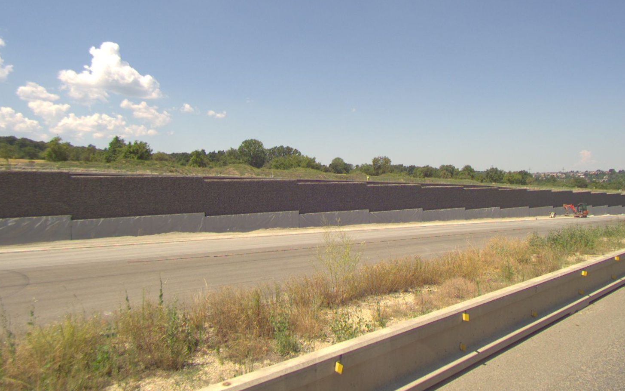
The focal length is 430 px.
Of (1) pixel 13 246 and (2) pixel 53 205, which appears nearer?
(1) pixel 13 246

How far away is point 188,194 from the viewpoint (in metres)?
36.1

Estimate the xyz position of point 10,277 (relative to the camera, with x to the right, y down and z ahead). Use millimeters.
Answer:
(-11483, 2992, 16606)

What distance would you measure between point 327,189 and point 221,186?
12265 millimetres

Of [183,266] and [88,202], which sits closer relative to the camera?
[183,266]

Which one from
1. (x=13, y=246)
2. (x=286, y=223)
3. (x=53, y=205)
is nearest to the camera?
(x=13, y=246)

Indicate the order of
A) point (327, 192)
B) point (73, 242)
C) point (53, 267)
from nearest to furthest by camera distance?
point (53, 267)
point (73, 242)
point (327, 192)

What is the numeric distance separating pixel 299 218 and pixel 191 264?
77.4 ft

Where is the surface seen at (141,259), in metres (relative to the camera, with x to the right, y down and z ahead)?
(-8.30, 2.98, 21.06)

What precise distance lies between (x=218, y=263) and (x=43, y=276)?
22.3 ft

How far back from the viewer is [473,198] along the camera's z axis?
62.7 m

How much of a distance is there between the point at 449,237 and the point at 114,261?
22725mm

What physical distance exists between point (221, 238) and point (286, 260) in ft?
38.9

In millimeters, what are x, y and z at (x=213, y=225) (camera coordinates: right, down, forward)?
(-8551, 2478, 37165)

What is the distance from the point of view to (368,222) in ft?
147

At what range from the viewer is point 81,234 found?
30975 mm

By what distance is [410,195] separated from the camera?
5367 centimetres

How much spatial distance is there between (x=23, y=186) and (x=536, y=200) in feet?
247

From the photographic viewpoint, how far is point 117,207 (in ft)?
107

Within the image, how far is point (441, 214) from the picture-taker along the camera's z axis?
57487 mm

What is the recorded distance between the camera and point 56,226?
30.1 m

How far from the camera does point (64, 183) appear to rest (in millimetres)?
30483
